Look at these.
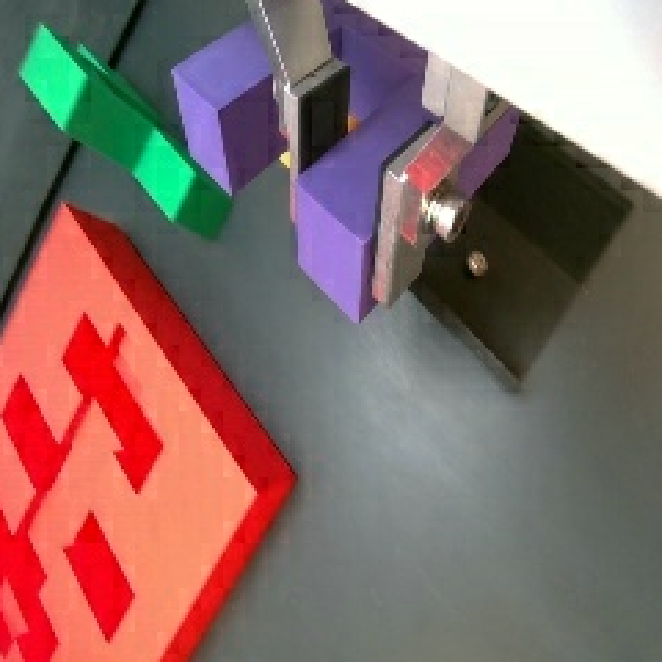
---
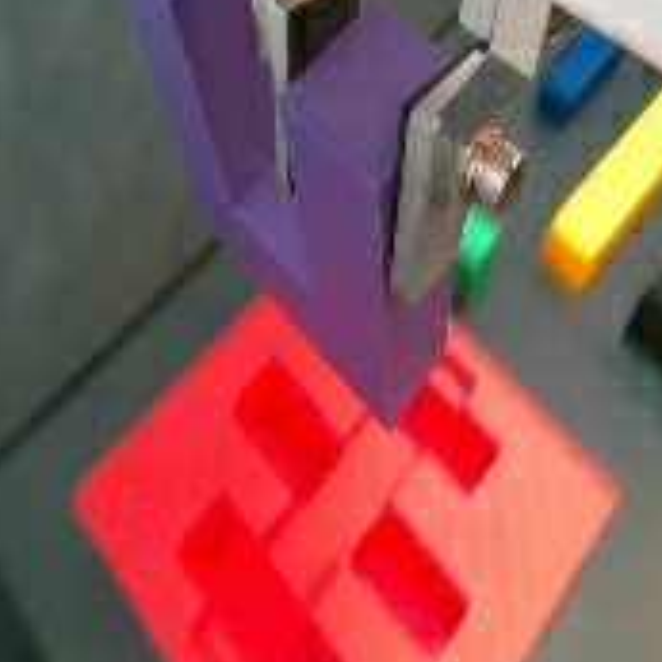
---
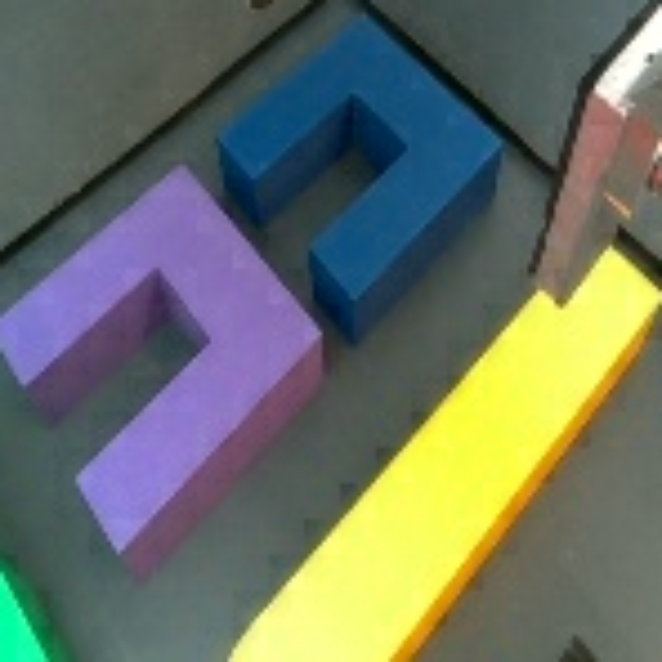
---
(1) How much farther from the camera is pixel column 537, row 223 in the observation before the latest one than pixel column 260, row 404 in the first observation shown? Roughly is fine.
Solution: 197 millimeters
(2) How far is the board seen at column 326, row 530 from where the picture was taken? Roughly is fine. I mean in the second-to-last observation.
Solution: 356 millimeters
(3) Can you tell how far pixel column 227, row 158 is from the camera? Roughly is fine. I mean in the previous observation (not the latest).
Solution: 202 millimeters
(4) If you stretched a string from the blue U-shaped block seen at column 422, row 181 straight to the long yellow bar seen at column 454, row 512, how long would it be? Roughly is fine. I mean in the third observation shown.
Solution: 122 millimeters
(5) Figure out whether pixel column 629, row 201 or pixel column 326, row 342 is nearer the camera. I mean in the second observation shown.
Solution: Pixel column 326, row 342
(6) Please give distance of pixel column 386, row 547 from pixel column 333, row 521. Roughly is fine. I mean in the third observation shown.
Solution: 46 millimeters
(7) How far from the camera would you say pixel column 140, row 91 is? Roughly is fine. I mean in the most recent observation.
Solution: 365 millimeters
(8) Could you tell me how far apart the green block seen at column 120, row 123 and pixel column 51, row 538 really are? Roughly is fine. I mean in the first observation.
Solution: 231 millimeters
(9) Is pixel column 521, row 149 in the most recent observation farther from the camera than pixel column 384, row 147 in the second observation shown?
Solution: Yes
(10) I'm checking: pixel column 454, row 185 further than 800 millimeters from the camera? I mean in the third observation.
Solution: No
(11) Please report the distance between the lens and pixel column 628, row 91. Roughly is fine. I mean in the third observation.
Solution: 107 millimeters
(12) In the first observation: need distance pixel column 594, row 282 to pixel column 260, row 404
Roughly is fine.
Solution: 214 millimeters
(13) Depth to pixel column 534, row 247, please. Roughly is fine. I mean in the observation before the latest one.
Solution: 493 millimeters
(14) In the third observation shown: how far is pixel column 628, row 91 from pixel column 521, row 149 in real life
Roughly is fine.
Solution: 273 millimeters
